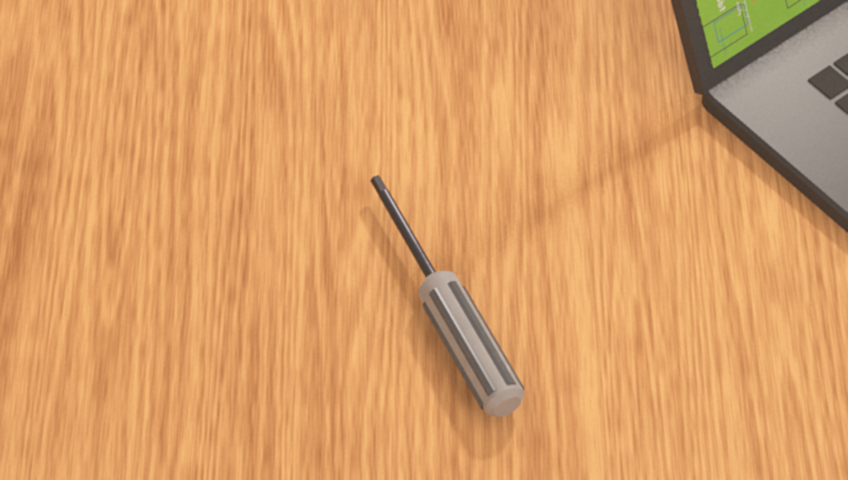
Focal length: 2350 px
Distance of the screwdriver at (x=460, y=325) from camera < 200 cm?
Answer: yes
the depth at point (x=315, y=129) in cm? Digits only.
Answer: 116.8
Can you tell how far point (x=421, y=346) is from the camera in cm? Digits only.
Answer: 109.2
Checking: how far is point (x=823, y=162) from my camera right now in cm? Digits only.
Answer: 116.0
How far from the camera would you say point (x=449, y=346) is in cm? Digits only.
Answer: 107.9
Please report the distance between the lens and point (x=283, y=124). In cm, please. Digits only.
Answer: 116.9
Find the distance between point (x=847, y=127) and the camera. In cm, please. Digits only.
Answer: 117.5
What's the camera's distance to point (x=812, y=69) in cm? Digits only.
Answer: 119.8
